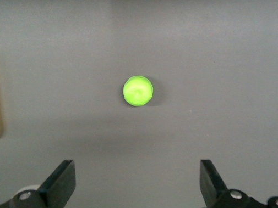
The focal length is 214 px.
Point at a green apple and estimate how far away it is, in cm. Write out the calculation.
Position in the image: (137, 90)
Opposite edges: (122, 91), (153, 91)
Span in the image = 153 - 122 = 31 px
True span: about 7.5 cm
Distance from the camera = focal length * true span / span in the image = 214 * 7.5 / 31 = 51.8 cm
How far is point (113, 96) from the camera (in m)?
0.59
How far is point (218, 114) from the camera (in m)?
0.59
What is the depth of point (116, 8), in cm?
55.0
